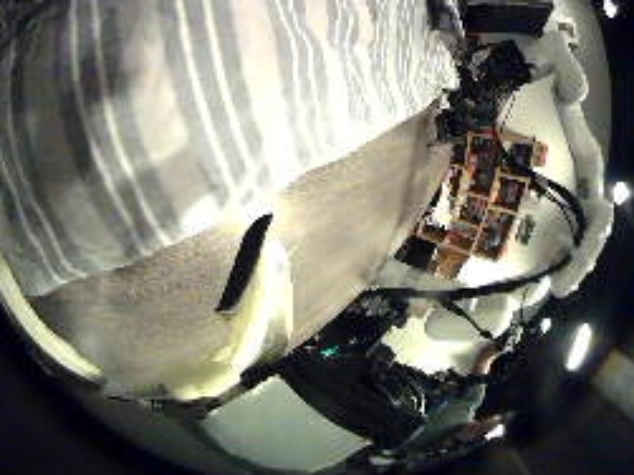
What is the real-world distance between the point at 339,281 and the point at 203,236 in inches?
8.85

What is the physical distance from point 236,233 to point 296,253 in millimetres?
74

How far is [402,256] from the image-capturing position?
2.49 meters

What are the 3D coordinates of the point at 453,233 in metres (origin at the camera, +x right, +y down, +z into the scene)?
(1.847, 0.123, 2.422)

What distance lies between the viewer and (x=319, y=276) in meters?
0.25

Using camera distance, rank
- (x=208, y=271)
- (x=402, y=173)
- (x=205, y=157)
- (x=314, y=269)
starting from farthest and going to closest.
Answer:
(x=402, y=173)
(x=314, y=269)
(x=208, y=271)
(x=205, y=157)

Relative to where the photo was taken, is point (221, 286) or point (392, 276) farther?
point (392, 276)

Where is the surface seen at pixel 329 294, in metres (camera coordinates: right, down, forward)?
(0.019, 0.086, 0.303)

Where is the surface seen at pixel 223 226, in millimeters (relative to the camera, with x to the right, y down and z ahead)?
(-63, -4, 126)

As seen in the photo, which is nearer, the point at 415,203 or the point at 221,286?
the point at 221,286

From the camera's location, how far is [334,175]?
181 millimetres

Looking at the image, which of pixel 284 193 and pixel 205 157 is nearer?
pixel 205 157

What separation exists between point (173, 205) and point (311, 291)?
207mm

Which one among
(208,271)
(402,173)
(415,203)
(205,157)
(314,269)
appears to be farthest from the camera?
(415,203)

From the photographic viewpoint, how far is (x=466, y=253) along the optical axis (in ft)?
7.31

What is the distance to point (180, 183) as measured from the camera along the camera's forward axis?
77 mm

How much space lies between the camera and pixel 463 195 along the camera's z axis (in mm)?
1924

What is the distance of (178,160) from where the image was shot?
0.232ft

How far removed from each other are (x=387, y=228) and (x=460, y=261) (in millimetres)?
2768

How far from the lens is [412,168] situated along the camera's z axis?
348mm

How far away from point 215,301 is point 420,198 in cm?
50.9

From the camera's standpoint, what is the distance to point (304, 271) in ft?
0.73
